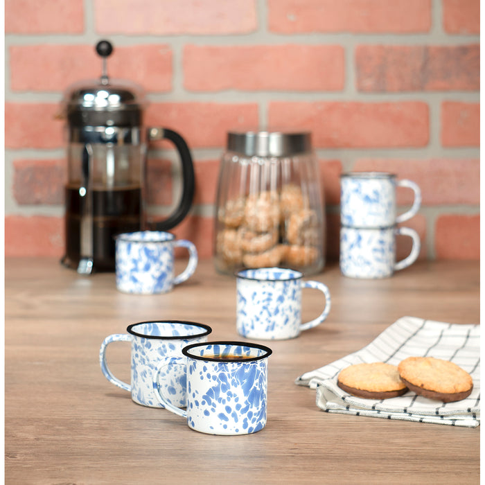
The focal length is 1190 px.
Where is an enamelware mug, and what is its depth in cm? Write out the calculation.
Location: (220, 387)
Endpoints: (152, 377), (266, 393)
Span in pixels = √((266 - 152)² + (393 - 377)²) = 115 px
Actual span ≈ 8.8 cm
Depth = focal length × actual span / span in pixels = 1190 × 8.8 / 115 = 91.1 cm
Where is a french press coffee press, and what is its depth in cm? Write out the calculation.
Location: (110, 169)
Endpoints: (108, 269), (110, 44)
Span in pixels = √((110 - 108)² + (269 - 44)²) = 225 px
Actual span ≈ 26.5 cm
Depth = focal length × actual span / span in pixels = 1190 × 26.5 / 225 = 140.2 cm
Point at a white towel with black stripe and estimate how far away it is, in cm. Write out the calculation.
Location: (398, 351)
Endpoints: (296, 383), (479, 361)
Span in pixels = √((479 - 296)² + (383 - 361)²) = 184 px
Actual span ≈ 16.0 cm
Depth = focal length × actual span / span in pixels = 1190 × 16.0 / 184 = 103.5 cm
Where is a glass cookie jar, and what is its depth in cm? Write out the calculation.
Location: (269, 203)
Endpoints: (268, 131), (271, 265)
Span in pixels = √((271 - 268)² + (265 - 131)²) = 134 px
Actual span ≈ 15.7 cm
Depth = focal length × actual span / span in pixels = 1190 × 15.7 / 134 = 139.4 cm
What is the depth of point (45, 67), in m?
1.492
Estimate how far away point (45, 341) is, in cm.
110.9
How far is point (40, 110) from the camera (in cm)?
150.0
